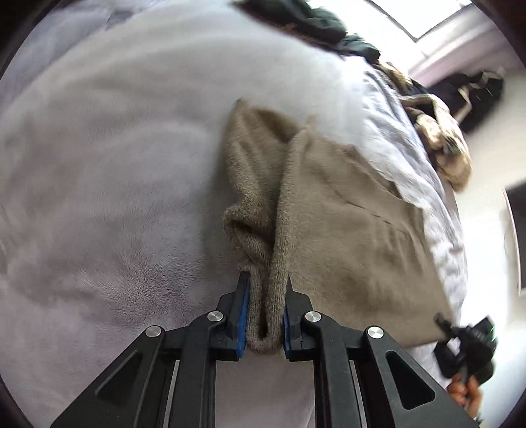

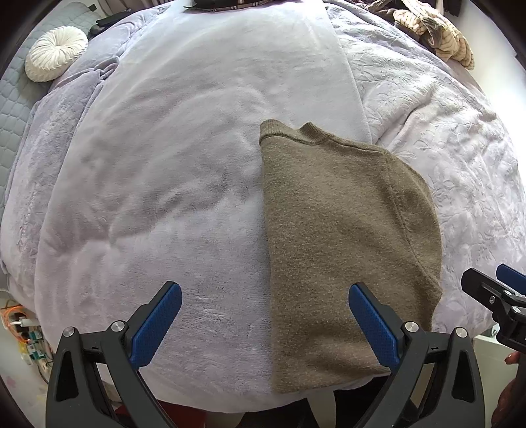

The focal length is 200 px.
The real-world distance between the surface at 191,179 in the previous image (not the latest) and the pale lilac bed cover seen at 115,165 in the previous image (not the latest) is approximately 7.5 cm.
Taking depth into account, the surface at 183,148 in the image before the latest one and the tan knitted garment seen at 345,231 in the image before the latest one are 20.5 cm apart.
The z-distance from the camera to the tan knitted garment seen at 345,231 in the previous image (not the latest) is 23.8 cm.
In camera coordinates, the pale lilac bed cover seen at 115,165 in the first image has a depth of 13.8 cm.
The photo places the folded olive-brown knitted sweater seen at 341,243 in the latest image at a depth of 17.9 cm.
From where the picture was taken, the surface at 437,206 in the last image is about 22.7 cm away.
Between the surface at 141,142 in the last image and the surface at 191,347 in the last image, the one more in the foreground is the surface at 191,347 in the last image.
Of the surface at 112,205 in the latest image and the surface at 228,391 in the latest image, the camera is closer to the surface at 228,391 in the latest image.
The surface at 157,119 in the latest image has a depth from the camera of 24.9 cm.
